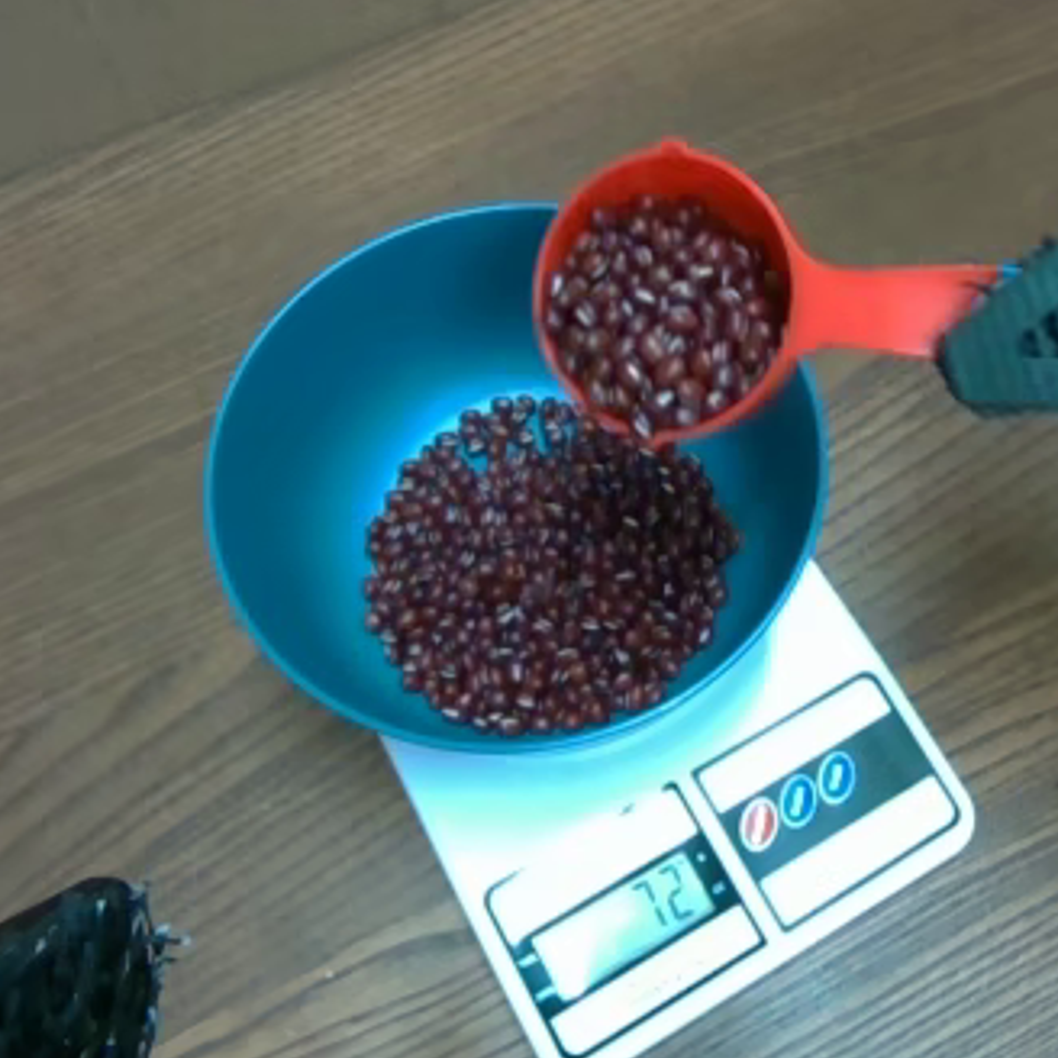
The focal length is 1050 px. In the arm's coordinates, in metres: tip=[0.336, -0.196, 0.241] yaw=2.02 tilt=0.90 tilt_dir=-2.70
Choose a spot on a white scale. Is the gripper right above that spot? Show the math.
White scale: at (672, 853)
Where the gripper would land: (654, 1030)
Offset right in the image ≈ 0.005 m
Offset up in the image ≈ 0.050 m
Image right, in the arm's axes = (cos(yaw), sin(yaw)) = (cos(2.02), sin(2.02)) = (-0.434, 0.901)
Image up, in the arm's axes = (-sin(yaw), cos(yaw)) = (-0.901, -0.434)
Move = offset right × image right + offset up × image up = 0.005 × (-0.434, 0.901) + 0.050 × (-0.901, -0.434) = (-0.047, -0.017) m
New position = tip + move = (0.336, -0.196) + (-0.047, -0.017) = (0.289, -0.213) m
Length of the move = √((-0.047)² + (-0.017)²) = 0.050 m
Lined up (within 0.02 m)? 0.050 ≥ 0.02, so no
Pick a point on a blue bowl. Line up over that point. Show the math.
Blue bowl: at (391, 346)
Where the gripper would land: (654, 1030)
Offset right in the image ≈ -0.086 m
Offset up in the image ≈ 0.196 m
Image right, in the arm's axes = (cos(yaw), sin(yaw)) = (cos(2.02), sin(2.02)) = (-0.434, 0.901)
Image up, in the arm's axes = (-sin(yaw), cos(yaw)) = (-0.901, -0.434)
Move = offset right × image right + offset up × image up = -0.086 × (-0.434, 0.901) + 0.196 × (-0.901, -0.434) = (-0.139, -0.163) m
New position = tip + move = (0.336, -0.196) + (-0.139, -0.163) = (0.197, -0.359) m
Length of the move = √((-0.139)² + (-0.163)²) = 0.214 m
Lined up already (within 0.02 m)? 0.214 ≥ 0.02, so no
